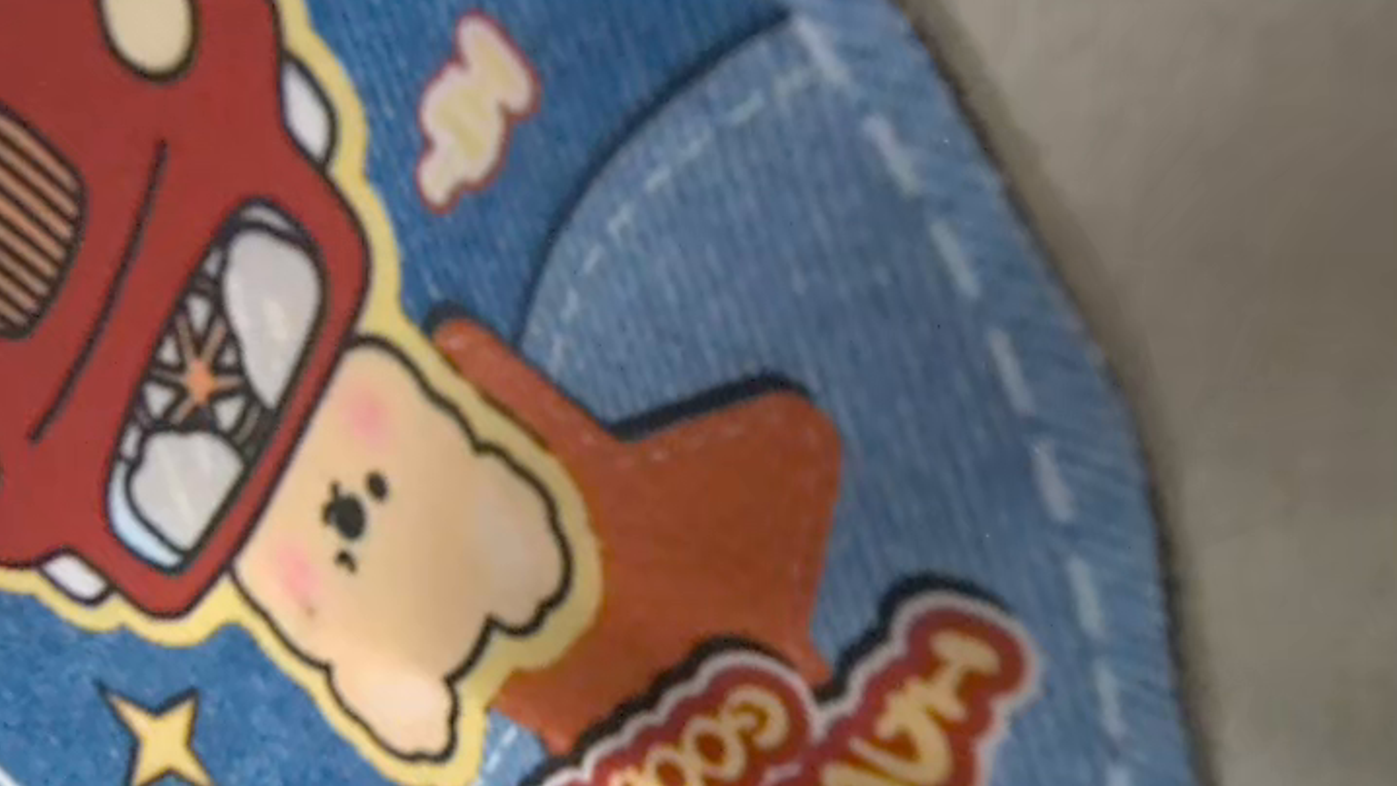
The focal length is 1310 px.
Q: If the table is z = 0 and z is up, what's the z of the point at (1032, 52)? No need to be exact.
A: ~0 centimeters
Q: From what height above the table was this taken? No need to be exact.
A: ~7 centimeters
